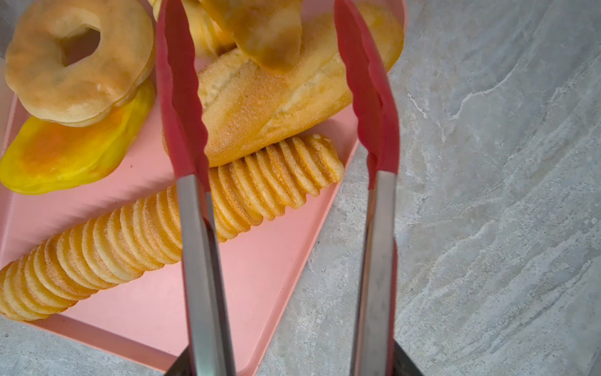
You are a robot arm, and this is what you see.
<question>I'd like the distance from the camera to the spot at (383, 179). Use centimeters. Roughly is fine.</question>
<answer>Estimated at 10 cm.</answer>
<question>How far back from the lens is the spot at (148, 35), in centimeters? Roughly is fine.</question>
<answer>Somewhere near 20 cm.</answer>
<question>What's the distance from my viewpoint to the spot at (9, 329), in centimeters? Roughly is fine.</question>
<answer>I'd say 27 cm.</answer>
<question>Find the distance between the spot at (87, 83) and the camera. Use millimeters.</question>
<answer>I'd say 181 mm.</answer>
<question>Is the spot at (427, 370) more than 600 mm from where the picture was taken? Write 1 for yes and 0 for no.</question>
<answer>0</answer>
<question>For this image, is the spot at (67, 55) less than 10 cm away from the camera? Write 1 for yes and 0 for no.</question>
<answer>0</answer>
